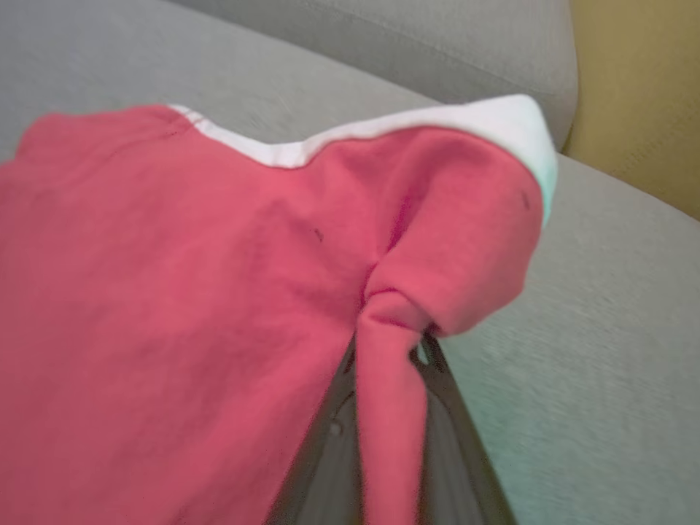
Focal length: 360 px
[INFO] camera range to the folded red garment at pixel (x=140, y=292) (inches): 4.9
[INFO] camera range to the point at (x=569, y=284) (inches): 7.4
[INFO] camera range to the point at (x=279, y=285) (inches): 4.8
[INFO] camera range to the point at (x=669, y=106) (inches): 12.1
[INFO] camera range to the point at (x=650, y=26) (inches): 13.5
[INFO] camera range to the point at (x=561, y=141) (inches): 16.0
